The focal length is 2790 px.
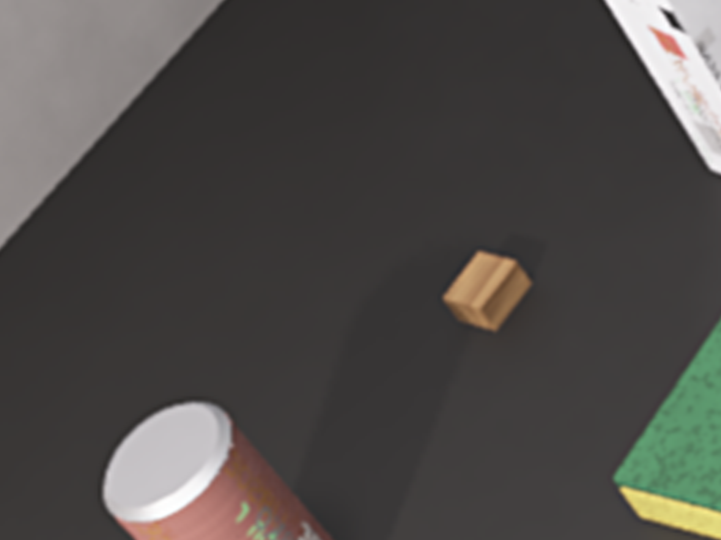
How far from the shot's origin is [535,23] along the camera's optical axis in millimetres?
1536

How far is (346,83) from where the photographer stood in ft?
5.225

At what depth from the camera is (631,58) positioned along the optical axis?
1.468m

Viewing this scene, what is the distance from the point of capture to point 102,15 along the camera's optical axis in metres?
1.676

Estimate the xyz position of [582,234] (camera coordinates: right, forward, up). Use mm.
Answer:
(111, 1390, 18)

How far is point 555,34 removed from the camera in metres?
1.520

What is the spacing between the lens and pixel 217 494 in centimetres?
121.6

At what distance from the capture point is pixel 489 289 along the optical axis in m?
1.371

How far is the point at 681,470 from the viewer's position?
1.198 metres

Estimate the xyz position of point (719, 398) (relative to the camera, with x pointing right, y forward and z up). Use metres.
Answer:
(0.157, 1.215, -0.056)

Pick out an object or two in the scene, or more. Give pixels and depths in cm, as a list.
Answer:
- can (231, 535): 122.7 cm
- block (486, 291): 137.0 cm
